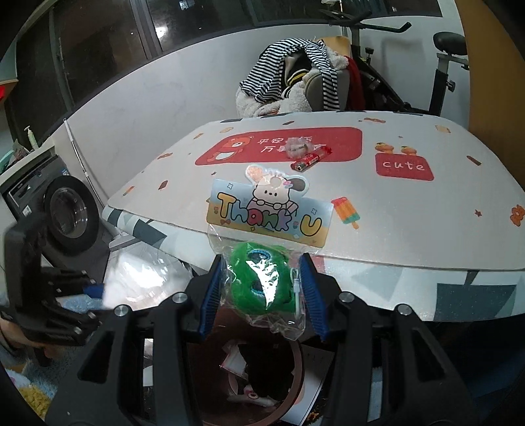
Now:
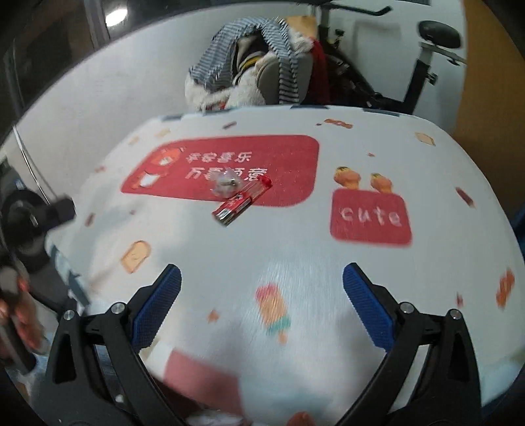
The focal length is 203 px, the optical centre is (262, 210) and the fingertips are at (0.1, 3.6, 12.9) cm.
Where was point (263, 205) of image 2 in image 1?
[327, 161]
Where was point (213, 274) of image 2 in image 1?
[296, 196]
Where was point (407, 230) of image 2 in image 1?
[429, 173]
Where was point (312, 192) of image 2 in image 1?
[361, 154]
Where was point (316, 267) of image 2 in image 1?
[370, 189]
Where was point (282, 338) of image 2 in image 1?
[355, 226]
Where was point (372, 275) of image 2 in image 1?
[409, 193]
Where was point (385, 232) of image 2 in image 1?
[414, 173]
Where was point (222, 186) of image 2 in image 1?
[297, 149]
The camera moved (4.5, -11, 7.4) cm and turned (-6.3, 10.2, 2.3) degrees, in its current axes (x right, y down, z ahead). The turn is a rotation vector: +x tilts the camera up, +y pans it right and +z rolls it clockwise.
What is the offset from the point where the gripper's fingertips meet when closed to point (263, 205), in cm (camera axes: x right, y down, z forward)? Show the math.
Match in image 1: (327, 161)
Lens distortion: small
With the camera's turn undone = (327, 161) rotated by (6.3, -10.2, -2.3) degrees = (288, 137)
Disparity in y = 137 - 205 = -68 px
Pixels from centre = 137 - 210 = -73 px
Depth = (focal length * move down - pixels from centre * move ahead) / disparity = (203 * (-11) - (-73) * 7.4) / (-68) = (-2233 - (-540.2)) / (-68) = -1692.8 / (-68) = 24.9 cm
Right of the camera = (x - centre x) * depth / focal length = (263 - 262) * 24.9 / 203 = 0.1 cm
Down from the camera = (y - centre y) * depth / focal length = (205 - 210) * 24.9 / 203 = -0.6 cm
Offset = (right, down, depth) - fingertips = (0.1, -0.6, 24.9) - (0.1, 3.6, 12.9) = (0.0, -4.2, 12.0) cm
Is that point where the fingertips would close? no
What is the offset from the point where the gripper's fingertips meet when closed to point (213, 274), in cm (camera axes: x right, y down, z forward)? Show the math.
Match in image 1: (296, 196)
Lens distortion: small
With the camera's turn undone = (296, 196) rotated by (6.3, -10.2, -2.3) degrees = (259, 173)
Disparity in y = 173 - 274 = -101 px
Pixels from centre = 173 - 210 = -37 px
Depth = (focal length * move down - pixels from centre * move ahead) / disparity = (203 * (-11) - (-37) * 7.4) / (-101) = (-2233 - (-273.8)) / (-101) = -1959.2 / (-101) = 19.4 cm
Right of the camera: about -5.1 cm
Down from the camera: about 6.5 cm
Offset = (right, down, depth) - fingertips = (-5.1, 6.5, 19.4) - (0.1, 3.6, 12.9) = (-5.2, 2.9, 6.5) cm
Is that point where the fingertips would close? no
